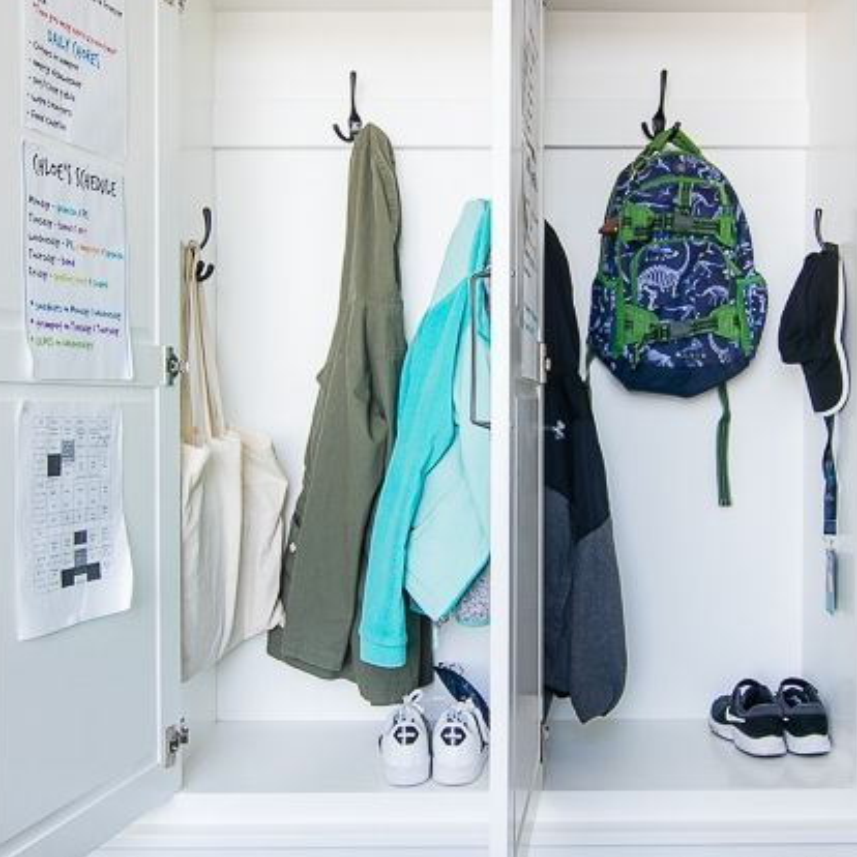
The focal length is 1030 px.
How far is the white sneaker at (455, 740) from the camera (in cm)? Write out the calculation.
Edge pixels: (459, 704), (459, 787)
Real span across the line of sight: about 13.7 cm
Apparent span = 787 - 704 = 83 px
Depth = focal length * real span / apparent span = 1030 * 13.7 / 83 = 170.0 cm
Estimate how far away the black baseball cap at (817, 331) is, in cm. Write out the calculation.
Edge pixels: (819, 244), (826, 420)
Real span across the line of sight: about 30.4 cm
Apparent span = sqrt((826 - 819)^2 + (420 - 244)^2) = 176 px
Depth = focal length * real span / apparent span = 1030 * 30.4 / 176 = 177.9 cm
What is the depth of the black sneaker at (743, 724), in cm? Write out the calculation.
Edge pixels: (751, 678), (751, 757)
Real span across the line of sight: about 13.7 cm
Apparent span = 757 - 678 = 79 px
Depth = focal length * real span / apparent span = 1030 * 13.7 / 79 = 178.6 cm
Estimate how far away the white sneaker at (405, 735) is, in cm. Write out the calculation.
Edge pixels: (409, 695), (415, 788)
Real span across the line of sight: about 15.2 cm
Apparent span = sqrt((415 - 409)^2 + (788 - 695)^2) = 93 px
Depth = focal length * real span / apparent span = 1030 * 15.2 / 93 = 168.3 cm
